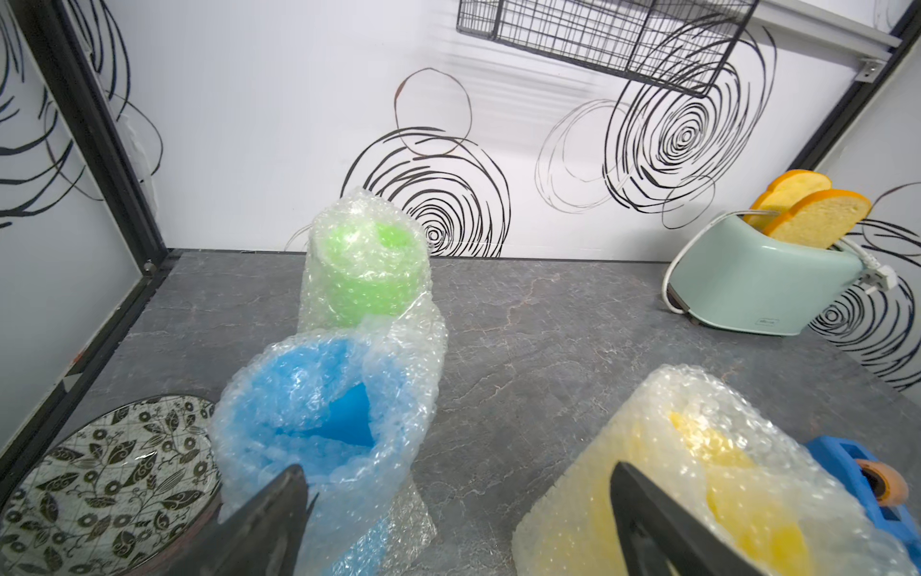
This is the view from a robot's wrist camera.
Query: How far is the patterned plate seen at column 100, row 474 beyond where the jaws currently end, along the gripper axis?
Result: Approximately 8.6 centimeters
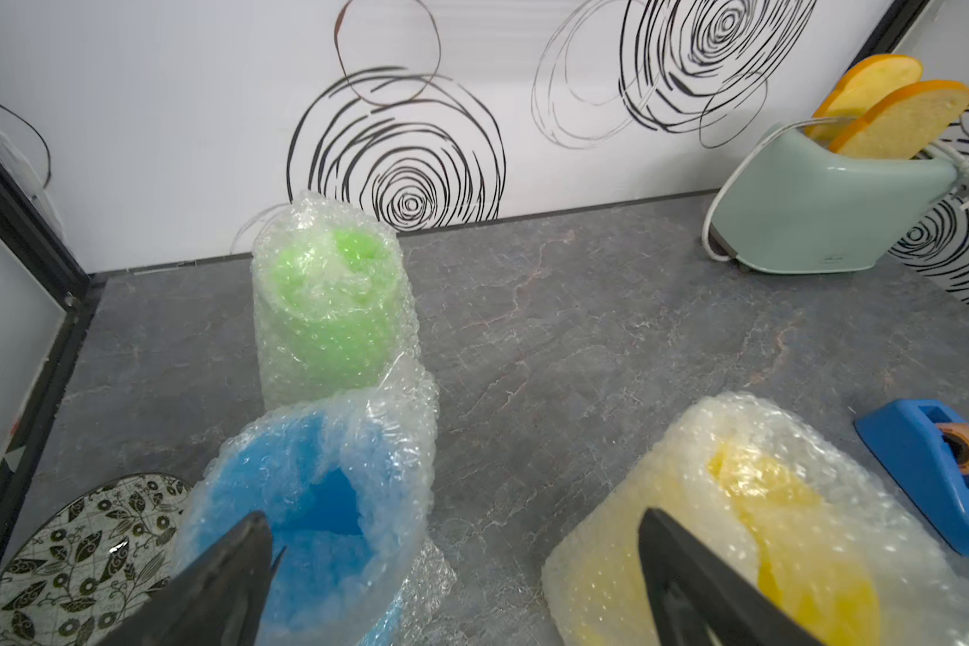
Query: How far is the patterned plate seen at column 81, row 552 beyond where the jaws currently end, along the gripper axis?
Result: Approximately 9.3 centimeters
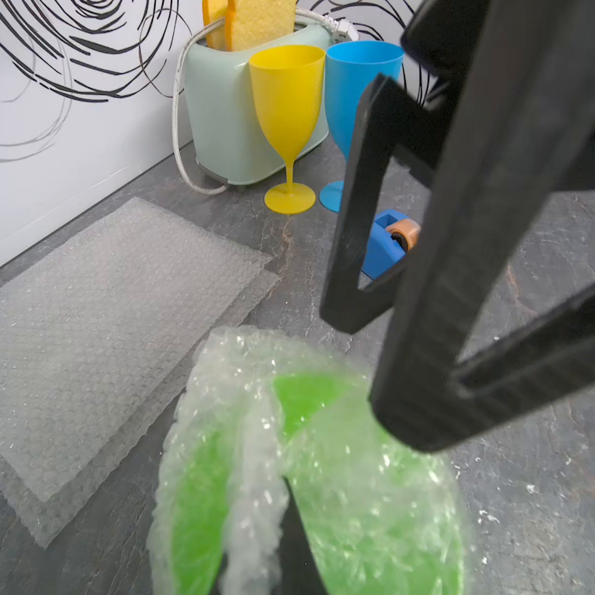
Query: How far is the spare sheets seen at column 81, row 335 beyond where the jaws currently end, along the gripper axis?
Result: Approximately 22.8 centimeters
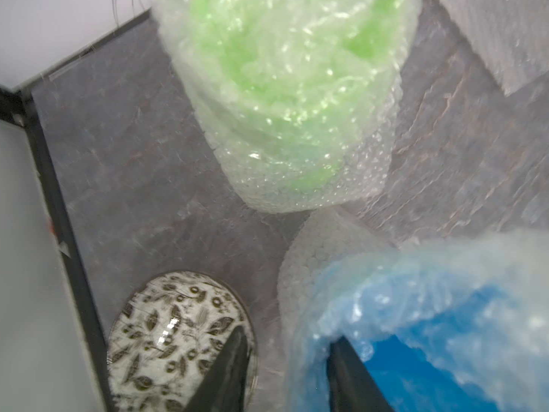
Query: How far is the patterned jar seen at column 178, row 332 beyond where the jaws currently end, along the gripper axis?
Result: Approximately 6.8 centimeters
